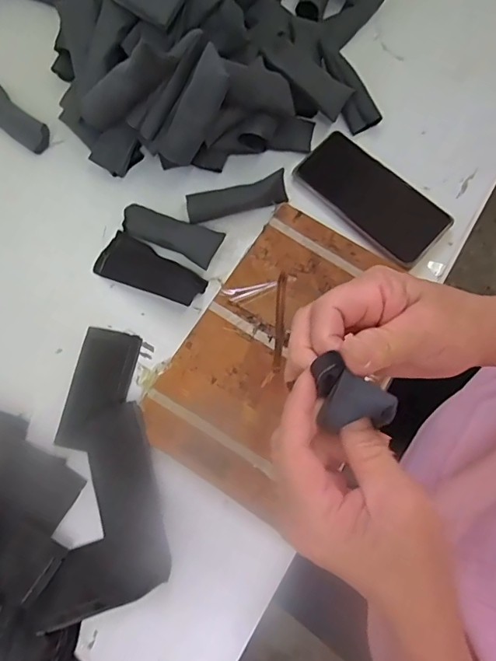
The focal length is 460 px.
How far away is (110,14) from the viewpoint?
1.466ft

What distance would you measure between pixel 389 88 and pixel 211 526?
50.0 cm

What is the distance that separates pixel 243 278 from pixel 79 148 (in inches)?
9.46

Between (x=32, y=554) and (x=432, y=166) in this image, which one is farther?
(x=432, y=166)

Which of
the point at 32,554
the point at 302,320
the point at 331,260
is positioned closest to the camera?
the point at 302,320

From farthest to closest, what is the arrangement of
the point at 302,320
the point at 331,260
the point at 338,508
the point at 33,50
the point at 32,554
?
1. the point at 33,50
2. the point at 331,260
3. the point at 32,554
4. the point at 302,320
5. the point at 338,508

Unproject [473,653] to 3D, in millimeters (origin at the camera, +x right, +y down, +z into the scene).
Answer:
(121, 174, 246)

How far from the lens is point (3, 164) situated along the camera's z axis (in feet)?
1.662

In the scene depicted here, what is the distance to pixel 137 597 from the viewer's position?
1.268 ft

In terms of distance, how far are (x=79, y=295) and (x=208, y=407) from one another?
17.7 cm

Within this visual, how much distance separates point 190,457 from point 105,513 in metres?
0.091

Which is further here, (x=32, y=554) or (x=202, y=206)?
(x=202, y=206)

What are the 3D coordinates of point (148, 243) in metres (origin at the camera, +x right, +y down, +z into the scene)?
(-0.104, -0.091, 0.474)

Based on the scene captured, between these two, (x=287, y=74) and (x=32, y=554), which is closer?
(x=32, y=554)

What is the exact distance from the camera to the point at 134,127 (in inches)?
17.45

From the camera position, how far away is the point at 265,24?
20.50 inches

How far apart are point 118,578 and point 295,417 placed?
0.910ft

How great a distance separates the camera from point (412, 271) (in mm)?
460

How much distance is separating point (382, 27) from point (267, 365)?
1.439 ft

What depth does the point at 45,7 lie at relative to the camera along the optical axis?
568 millimetres

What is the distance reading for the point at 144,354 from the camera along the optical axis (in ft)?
1.474

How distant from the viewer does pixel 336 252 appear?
464 mm

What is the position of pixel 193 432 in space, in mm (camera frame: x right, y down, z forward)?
(-50, 94, 418)
